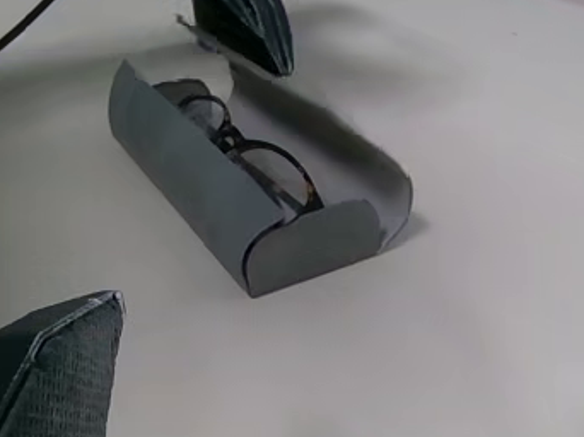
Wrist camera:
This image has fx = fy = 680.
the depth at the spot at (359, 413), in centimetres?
Around 18.6 cm.

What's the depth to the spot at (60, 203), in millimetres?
Around 289 mm.

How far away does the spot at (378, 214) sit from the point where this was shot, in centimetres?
Around 26.3 cm.

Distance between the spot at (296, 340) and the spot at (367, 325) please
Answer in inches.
Around 1.0 in.

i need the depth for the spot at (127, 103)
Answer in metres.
Around 0.308 m.

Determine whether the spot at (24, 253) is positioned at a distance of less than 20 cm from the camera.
No.

